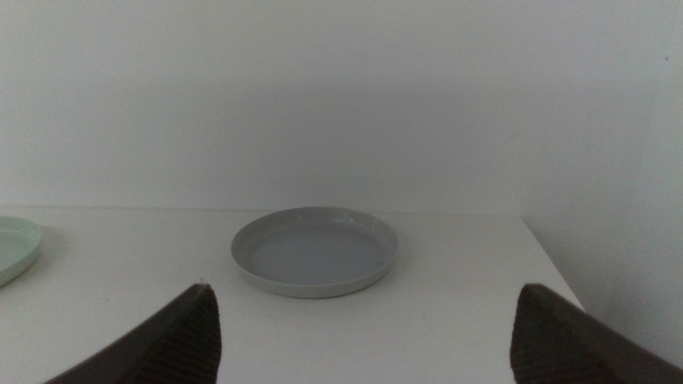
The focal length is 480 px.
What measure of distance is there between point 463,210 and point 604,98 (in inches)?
8.68

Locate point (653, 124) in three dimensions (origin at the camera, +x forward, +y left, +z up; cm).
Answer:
(60.3, -38.8, 8.3)

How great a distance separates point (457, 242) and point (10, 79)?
1.961ft

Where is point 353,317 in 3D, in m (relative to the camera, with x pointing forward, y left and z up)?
(0.439, -0.011, -0.115)

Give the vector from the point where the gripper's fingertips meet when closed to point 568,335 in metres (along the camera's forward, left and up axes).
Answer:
(-0.026, -0.037, 0.004)

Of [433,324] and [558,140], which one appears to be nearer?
[433,324]

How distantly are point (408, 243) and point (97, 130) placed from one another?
42.7cm

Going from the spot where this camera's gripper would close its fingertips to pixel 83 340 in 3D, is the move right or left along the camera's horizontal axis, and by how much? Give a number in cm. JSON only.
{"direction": "left", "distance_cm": 21.7}

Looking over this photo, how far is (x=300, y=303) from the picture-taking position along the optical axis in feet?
1.502

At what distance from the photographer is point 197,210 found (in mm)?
645

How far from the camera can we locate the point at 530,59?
1.917ft

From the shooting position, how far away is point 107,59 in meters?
0.602

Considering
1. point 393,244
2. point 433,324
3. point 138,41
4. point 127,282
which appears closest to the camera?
point 433,324

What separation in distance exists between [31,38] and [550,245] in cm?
72.8

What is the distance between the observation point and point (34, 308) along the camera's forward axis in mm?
434

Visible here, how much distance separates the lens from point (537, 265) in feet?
1.776

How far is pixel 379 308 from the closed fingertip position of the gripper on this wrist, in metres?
0.344

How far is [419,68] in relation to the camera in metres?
0.594

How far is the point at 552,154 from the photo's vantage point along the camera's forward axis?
2.060 ft

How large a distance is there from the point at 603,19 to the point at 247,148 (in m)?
0.459

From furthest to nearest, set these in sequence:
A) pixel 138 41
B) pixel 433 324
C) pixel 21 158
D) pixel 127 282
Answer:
pixel 21 158 > pixel 138 41 > pixel 127 282 > pixel 433 324

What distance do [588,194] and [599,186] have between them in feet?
0.055

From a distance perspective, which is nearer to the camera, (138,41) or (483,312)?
(483,312)

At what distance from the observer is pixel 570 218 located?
66.2cm

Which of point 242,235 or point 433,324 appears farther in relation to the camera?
point 242,235

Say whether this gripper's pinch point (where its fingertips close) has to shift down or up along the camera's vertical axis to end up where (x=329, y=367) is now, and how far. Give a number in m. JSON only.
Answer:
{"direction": "down", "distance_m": 0.109}

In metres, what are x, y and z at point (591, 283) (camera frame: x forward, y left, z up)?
(0.699, -0.360, -0.133)
